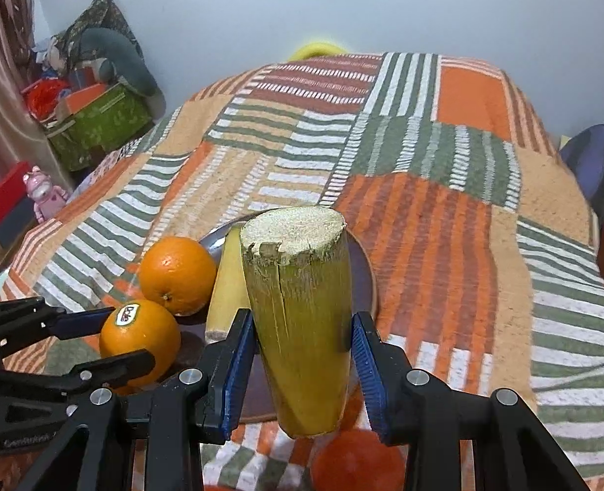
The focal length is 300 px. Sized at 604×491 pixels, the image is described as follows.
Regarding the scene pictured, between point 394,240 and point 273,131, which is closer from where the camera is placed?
point 394,240

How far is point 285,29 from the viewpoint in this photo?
3.291 feet

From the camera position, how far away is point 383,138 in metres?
0.35

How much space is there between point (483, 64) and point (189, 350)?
2.107 feet

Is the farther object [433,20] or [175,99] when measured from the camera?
[175,99]

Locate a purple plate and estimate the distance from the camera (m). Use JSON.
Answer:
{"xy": [367, 279], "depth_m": 0.217}

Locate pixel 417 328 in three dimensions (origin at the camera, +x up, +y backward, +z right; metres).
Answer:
(-0.059, -0.200, 0.082)

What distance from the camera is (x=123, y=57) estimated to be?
108.7 cm

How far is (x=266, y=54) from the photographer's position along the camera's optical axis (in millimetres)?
1109

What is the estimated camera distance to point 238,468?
15.3 cm

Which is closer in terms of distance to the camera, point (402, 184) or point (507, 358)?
point (507, 358)

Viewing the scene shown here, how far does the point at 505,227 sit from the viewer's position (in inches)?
10.63

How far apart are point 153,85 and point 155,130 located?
43.37 inches

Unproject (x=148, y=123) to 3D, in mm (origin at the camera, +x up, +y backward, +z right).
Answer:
(680, -1451, -855)

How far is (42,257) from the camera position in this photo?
302 mm

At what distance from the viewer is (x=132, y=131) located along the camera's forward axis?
4.392 ft

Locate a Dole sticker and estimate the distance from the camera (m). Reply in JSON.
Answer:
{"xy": [126, 315], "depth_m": 0.171}

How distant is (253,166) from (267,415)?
29.1 cm

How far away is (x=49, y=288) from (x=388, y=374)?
0.41m

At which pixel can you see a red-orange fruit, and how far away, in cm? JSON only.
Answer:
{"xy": [357, 467], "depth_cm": 12.2}
